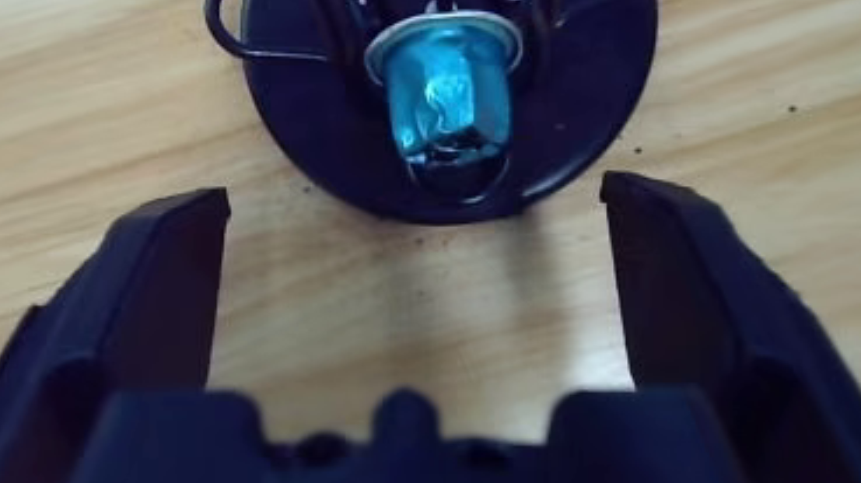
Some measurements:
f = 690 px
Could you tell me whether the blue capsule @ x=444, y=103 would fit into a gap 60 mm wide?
yes
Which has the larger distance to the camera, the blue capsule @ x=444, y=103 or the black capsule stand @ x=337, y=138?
the black capsule stand
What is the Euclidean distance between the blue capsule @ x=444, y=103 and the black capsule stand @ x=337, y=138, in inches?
approximately 1.8 in
